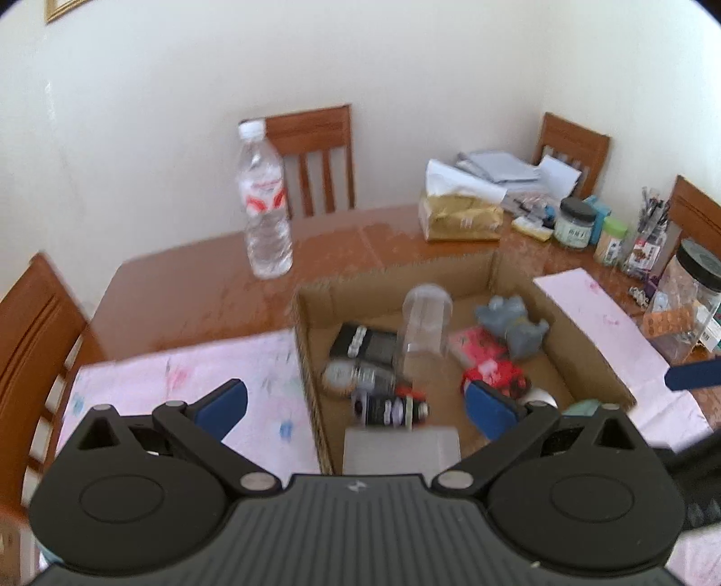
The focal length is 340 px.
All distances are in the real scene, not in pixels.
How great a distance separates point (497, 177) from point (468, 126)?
335 mm

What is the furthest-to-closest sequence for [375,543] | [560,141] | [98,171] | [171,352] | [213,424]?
[560,141], [98,171], [171,352], [213,424], [375,543]

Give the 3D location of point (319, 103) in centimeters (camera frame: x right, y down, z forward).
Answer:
(-13.2, -70.1, 102.4)

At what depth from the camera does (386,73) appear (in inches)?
39.53

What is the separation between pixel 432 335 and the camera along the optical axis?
0.29 m

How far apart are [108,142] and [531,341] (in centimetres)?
134.0

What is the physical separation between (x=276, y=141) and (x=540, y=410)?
1147mm

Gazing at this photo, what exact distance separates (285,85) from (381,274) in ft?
3.16

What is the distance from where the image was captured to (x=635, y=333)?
13.55 inches

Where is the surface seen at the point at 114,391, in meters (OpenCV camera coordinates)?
(-0.288, 0.106, 0.313)

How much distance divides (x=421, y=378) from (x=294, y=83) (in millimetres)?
1080

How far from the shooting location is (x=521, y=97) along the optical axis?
1155 millimetres

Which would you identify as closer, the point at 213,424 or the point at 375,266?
the point at 213,424

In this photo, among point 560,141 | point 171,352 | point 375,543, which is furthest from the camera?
point 560,141

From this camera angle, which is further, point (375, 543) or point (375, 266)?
point (375, 266)

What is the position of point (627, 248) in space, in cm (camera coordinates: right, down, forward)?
(46.4, -9.3, 43.1)

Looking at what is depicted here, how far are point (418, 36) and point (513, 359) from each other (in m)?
1.21

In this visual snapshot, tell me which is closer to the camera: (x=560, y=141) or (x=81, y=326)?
(x=81, y=326)

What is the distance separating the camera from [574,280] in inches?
17.19

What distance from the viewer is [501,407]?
0.10 m

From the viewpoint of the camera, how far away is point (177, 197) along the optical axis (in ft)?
3.53

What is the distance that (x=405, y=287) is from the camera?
1.224ft

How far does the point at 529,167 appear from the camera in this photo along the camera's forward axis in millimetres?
1142
